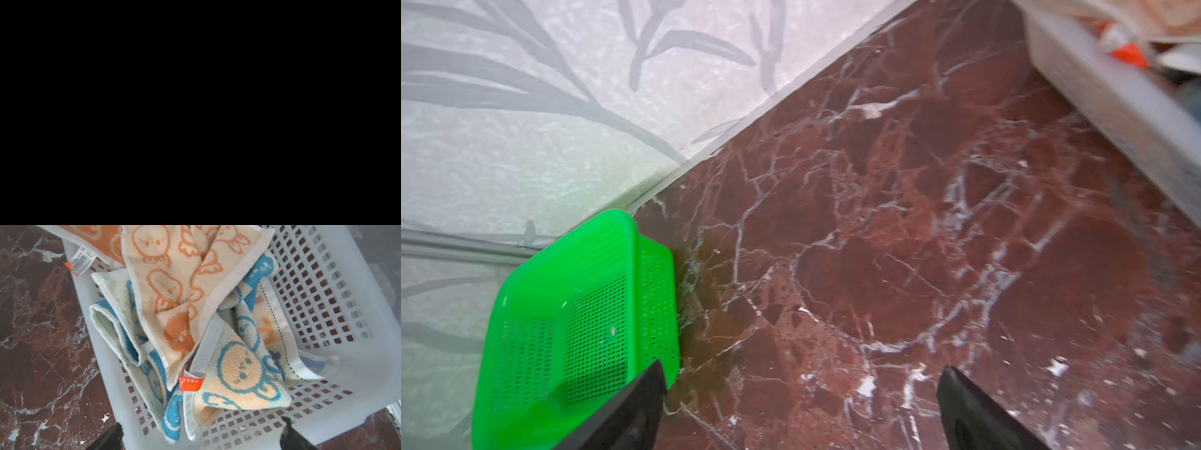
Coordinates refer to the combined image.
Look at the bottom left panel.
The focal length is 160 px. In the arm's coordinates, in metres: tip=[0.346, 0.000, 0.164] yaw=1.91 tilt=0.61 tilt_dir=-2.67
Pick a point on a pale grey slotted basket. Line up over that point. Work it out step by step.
Pale grey slotted basket: at (370, 346)
Spot straight below the gripper: (204, 403)
Offset right in the picture ≈ 0.164 m
Offset up in the picture ≈ 0.054 m
Picture right, in the arm's axes = (cos(yaw), sin(yaw)) = (cos(1.91), sin(1.91)) = (-0.333, 0.943)
Picture up, in the arm's axes = (-sin(yaw), cos(yaw)) = (-0.943, -0.333)
Move = offset right × picture right + offset up × picture up = 0.164 × (-0.333, 0.943) + 0.054 × (-0.943, -0.333) = (-0.106, 0.137) m
New position = tip + move = (0.346, 0.000) + (-0.106, 0.137) = (0.240, 0.137) m
Length of the move = √((-0.106)² + 0.137²) = 0.173 m
Lined up before the move (within 0.02 m)? 0.173 ≥ 0.02, so no
